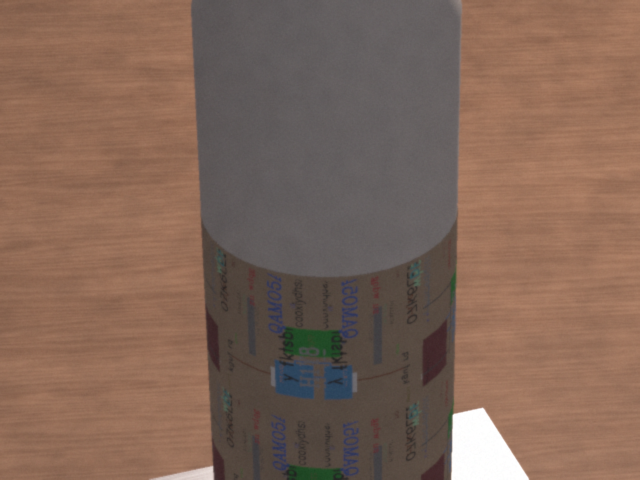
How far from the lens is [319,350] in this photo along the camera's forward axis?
0.788 metres

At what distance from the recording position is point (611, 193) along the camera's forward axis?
2.669 metres

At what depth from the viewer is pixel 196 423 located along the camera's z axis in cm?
232.1

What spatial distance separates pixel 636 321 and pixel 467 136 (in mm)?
413

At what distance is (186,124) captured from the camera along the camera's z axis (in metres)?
2.812

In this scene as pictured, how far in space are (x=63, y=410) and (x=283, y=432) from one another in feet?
5.098

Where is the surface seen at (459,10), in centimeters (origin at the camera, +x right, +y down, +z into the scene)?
(4.5, -7.4, 76.0)

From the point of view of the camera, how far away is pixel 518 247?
8.458 feet

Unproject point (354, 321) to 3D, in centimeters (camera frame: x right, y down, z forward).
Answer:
(1.1, 2.7, 78.2)

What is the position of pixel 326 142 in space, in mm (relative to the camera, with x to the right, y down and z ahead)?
(2, -31, 744)

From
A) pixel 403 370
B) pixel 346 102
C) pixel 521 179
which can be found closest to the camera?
pixel 346 102

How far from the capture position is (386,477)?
0.823m

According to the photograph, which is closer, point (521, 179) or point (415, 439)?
point (415, 439)

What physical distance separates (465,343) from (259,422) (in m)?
1.624

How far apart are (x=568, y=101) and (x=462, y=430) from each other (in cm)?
192.1

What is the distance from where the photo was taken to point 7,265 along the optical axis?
8.406 feet

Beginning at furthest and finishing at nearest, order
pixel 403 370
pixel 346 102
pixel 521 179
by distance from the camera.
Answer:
1. pixel 521 179
2. pixel 403 370
3. pixel 346 102

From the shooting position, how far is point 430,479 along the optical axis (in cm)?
84.0

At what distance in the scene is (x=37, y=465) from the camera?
2.269 m

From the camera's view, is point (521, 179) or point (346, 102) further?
point (521, 179)

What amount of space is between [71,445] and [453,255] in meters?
1.529

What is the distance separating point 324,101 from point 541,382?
165.9cm

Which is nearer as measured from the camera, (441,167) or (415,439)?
(441,167)
